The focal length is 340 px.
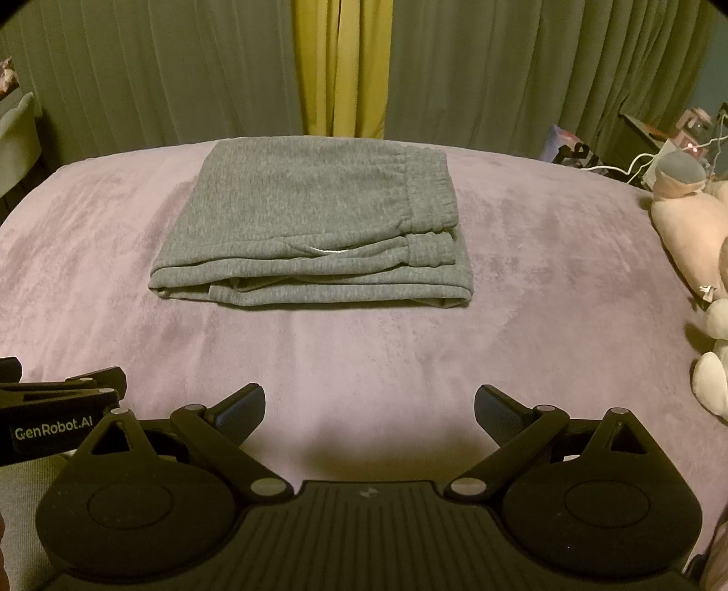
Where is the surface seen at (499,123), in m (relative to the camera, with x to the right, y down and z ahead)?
(0.537, -0.784, 1.176)

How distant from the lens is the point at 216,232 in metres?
0.357

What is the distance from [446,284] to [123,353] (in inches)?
14.66

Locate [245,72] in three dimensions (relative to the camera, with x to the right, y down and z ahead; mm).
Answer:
(-461, -893, 969)

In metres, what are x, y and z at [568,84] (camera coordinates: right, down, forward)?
(0.813, -0.934, 0.976)

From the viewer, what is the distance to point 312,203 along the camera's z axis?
1.287 feet

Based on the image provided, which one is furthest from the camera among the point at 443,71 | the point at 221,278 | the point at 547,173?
the point at 443,71

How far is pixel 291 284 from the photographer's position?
348 millimetres

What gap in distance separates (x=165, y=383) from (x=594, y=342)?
1.635 feet

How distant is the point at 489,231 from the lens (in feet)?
1.460

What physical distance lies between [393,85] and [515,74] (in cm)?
48.8

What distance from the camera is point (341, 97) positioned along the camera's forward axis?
1.069 metres

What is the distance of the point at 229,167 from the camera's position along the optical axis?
0.398m

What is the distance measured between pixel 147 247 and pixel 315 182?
249 mm

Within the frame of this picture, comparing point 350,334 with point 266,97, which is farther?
point 266,97

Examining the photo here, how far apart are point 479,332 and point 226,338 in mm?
274

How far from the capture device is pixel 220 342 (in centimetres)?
33.6

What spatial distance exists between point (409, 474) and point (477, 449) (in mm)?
71

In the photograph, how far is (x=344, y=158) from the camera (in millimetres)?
417

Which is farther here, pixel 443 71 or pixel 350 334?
pixel 443 71

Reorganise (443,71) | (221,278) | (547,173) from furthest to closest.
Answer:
(443,71), (547,173), (221,278)

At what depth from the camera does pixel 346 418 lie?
30.6 cm

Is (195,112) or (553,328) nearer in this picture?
(553,328)
